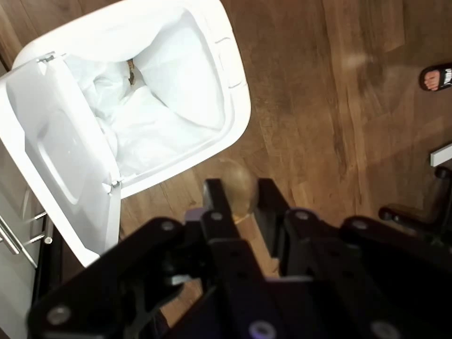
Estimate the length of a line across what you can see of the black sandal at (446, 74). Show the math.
Physical span ≈ 10.9 cm
Opposite edges: (443, 63), (449, 86)
Span in the image = sqrt((449 - 443)^2 + (86 - 63)^2) = 24 px
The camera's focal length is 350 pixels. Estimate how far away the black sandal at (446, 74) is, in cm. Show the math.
Distance = focal length * physical span / span in the image = 350 * 10.9 / 24 = 159.0 cm
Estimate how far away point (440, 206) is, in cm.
196.9
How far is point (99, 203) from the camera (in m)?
0.495
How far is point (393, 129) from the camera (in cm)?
166.4
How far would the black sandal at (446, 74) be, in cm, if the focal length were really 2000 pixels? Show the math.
Distance = focal length * physical span / span in the image = 2000 * 10.9 / 24 = 908.3 cm
